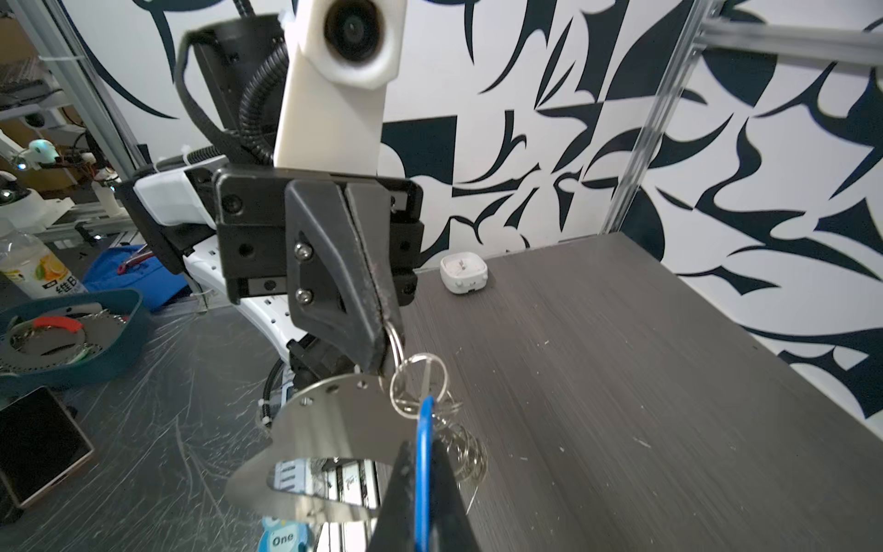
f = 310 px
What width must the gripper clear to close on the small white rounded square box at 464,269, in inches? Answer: Approx. 3.9 inches.
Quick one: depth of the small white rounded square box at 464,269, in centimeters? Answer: Approx. 66.0 centimeters.
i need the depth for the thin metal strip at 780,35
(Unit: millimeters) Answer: Approx. 484 millimeters.
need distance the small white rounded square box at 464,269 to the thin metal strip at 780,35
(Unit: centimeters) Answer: Approx. 60.2 centimeters.
